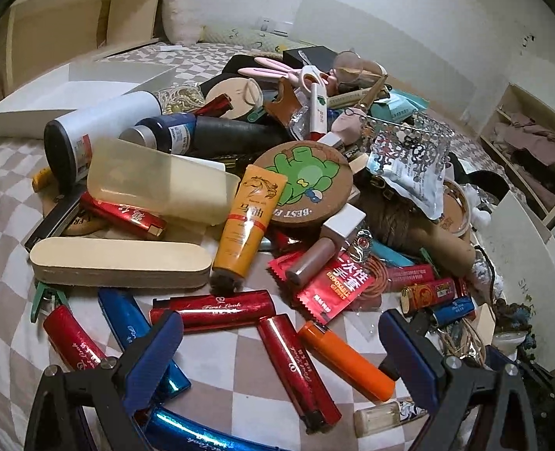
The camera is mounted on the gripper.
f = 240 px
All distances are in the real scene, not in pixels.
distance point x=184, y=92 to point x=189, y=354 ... 34cm
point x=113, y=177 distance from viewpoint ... 13cm
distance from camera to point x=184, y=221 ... 18cm
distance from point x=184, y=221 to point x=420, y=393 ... 19cm
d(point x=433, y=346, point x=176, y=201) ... 18cm
